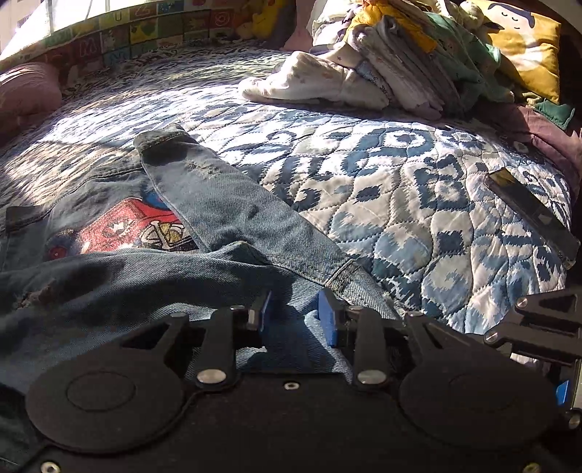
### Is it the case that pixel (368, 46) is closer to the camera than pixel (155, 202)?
no

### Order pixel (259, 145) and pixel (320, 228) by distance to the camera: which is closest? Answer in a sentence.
Between pixel (259, 145) and pixel (320, 228), the one that comes first in depth is pixel (320, 228).

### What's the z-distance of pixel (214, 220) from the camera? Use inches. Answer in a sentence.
Pixel (214, 220) is at a depth of 7.8 inches.

